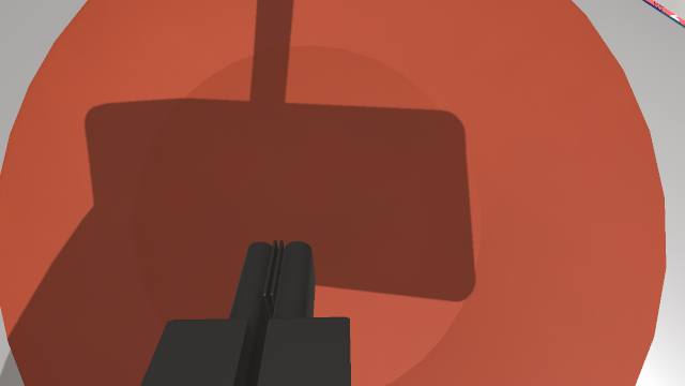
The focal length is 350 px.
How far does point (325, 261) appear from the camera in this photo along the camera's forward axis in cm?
14.6

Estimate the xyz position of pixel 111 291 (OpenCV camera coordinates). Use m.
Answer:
(-0.101, 0.043, 0.155)

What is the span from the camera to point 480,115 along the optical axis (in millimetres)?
137

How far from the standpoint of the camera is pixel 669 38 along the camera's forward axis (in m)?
0.14

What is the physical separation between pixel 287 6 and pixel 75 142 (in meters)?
0.11

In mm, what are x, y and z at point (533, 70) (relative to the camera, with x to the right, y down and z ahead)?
(70, -45, 130)

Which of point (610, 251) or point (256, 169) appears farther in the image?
point (256, 169)

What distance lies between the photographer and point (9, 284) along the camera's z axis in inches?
5.94

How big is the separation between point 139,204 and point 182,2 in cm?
9.0

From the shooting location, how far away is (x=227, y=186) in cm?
15.4

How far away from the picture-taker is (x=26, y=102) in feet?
0.51

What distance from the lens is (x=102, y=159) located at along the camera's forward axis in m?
0.16

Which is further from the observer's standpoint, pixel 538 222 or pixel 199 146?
pixel 199 146

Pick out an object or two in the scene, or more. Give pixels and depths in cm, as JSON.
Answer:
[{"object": "plate", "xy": [355, 151], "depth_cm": 14.7}]

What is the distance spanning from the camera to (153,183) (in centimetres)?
15.9

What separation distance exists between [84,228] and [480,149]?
172 millimetres

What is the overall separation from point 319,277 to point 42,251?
4.80 inches
